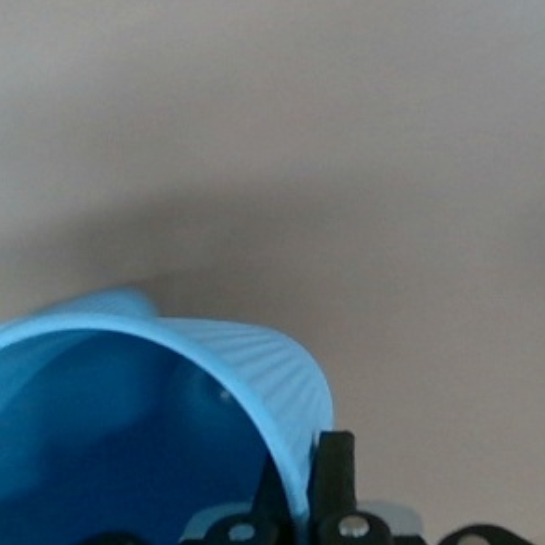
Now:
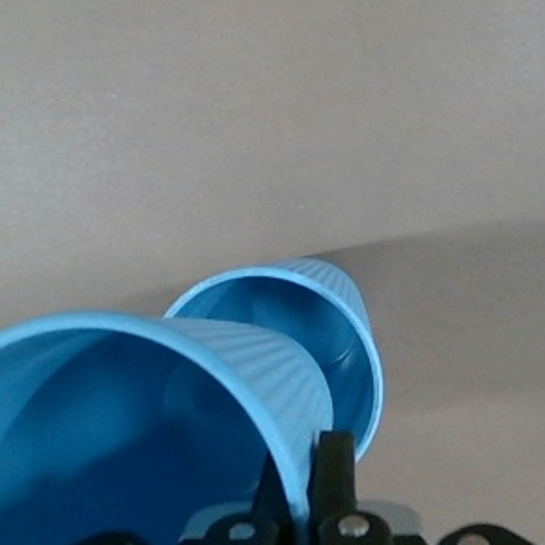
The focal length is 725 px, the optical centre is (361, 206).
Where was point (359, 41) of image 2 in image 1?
[123, 134]
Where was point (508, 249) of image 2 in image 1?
[241, 279]
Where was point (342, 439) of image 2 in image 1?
on the gripper
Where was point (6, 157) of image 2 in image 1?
out of view
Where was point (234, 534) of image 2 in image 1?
on the gripper
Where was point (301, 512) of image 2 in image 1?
on the gripper
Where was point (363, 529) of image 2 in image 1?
on the gripper
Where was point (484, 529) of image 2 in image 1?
on the gripper
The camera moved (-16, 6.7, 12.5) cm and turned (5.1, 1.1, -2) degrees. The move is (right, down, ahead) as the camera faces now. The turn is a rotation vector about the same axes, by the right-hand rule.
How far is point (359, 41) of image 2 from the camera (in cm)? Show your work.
Same point in image 1: (123, 134)
Lens distortion: small
With the camera's turn undone = (123, 134) rotated by (-5.1, -1.1, 2) degrees = (110, 190)
Parallax in x = 110 − 359 = -249 px
Pixels from centre = 110 − 361 = -251 px
Depth = (focal length × move right − pixels from centre × move ahead) ÷ parallax = (725 × (-16) − (-251) × 12.5) ÷ (-249) = (-11600 − (-3137.5)) ÷ (-249) = -8462.5 ÷ (-249) = 34.0 cm
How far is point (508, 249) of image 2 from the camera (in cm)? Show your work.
Same point in image 1: (241, 279)
Lens distortion: small
With the camera's turn undone = (241, 279) rotated by (-5.1, -1.1, 2) degrees = (221, 341)
Parallax in x = 221 − 508 = -287 px
Pixels from centre = 221 − 361 = -140 px
Depth = (focal length × move right − pixels from centre × move ahead) ÷ parallax = (725 × (-16) − (-140) × 12.5) ÷ (-287) = (-11600 − (-1750)) ÷ (-287) = -9850 ÷ (-287) = 34.3 cm
